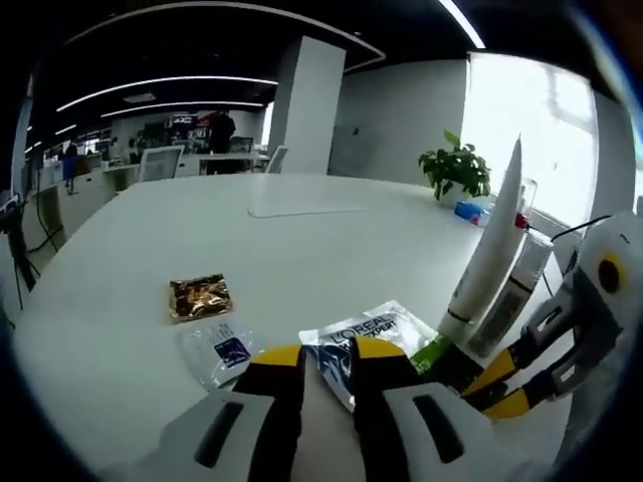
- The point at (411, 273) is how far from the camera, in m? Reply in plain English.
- The estimated depth of the point at (411, 273) from the camera is 0.280 meters.
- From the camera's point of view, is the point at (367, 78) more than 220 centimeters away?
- Yes
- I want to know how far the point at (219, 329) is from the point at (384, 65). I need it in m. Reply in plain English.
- Straight-line distance, the point at (219, 329) to the point at (384, 65): 3.851 meters.
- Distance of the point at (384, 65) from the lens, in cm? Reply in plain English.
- Looking through the camera, the point at (384, 65) is about 246.7 centimeters away.
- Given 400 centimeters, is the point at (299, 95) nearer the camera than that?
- Yes
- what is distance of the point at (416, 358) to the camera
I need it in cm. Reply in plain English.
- Measured from the camera, the point at (416, 358) is 14.3 centimeters away.
